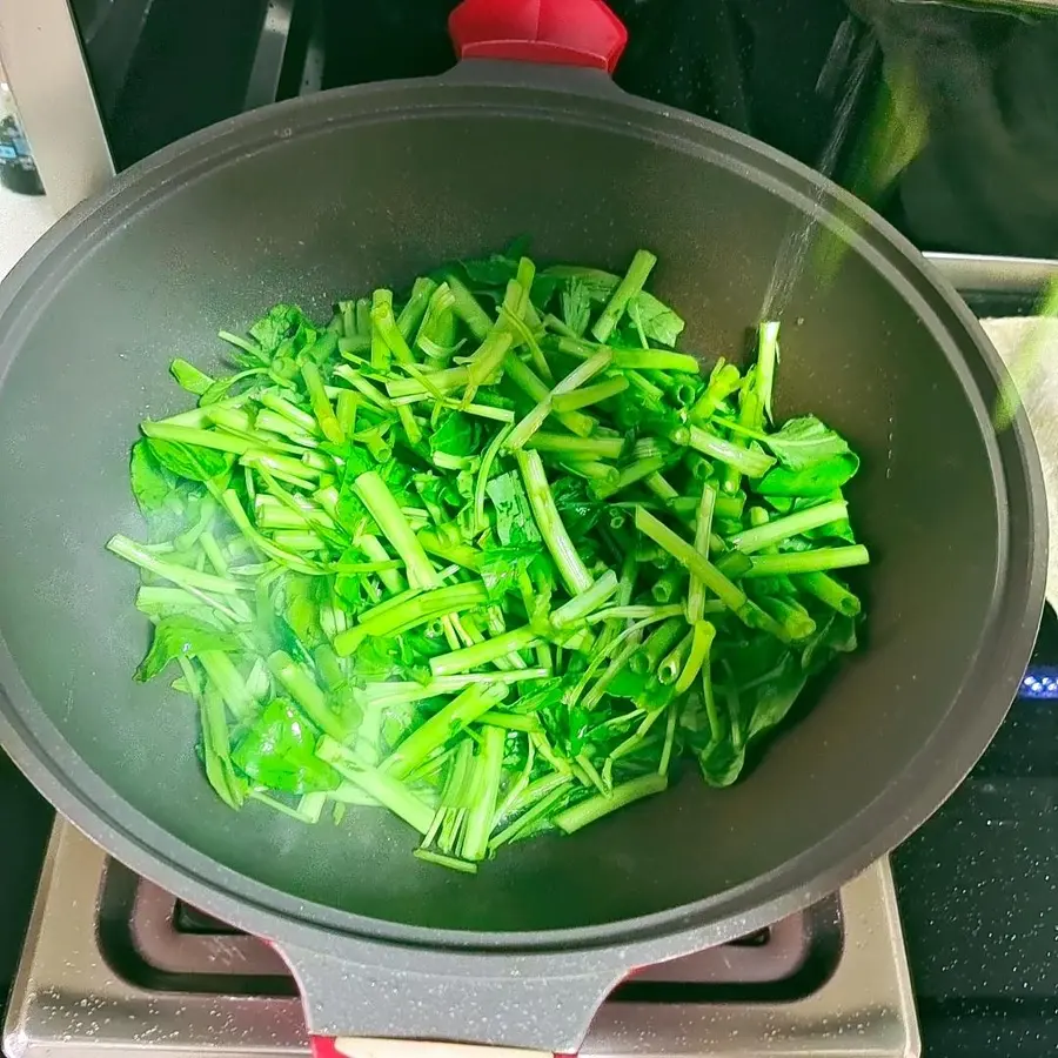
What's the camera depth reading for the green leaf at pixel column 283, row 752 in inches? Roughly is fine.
21in

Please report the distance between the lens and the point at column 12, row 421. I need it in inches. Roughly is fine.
21in

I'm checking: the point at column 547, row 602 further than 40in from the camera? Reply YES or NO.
NO

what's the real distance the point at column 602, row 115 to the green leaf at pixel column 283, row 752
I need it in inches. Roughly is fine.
10in

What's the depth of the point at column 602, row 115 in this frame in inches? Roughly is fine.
22in

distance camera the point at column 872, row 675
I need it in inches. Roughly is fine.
21in

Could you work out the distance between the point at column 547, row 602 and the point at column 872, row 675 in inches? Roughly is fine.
5in

